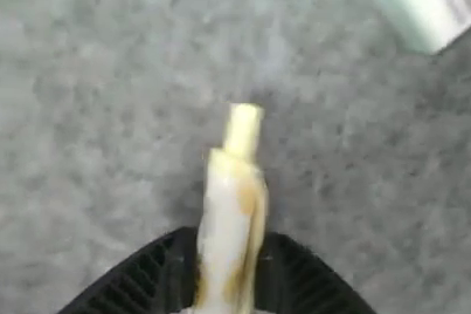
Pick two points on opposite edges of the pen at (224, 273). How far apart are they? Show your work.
Actual size ≈ 1.3 cm
Endpoints: (199, 270), (254, 278)
Apparent size = √((254 - 199)² + (278 - 270)²) = 56 px
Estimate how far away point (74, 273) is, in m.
0.118
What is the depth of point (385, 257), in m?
0.121
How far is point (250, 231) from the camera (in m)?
0.114
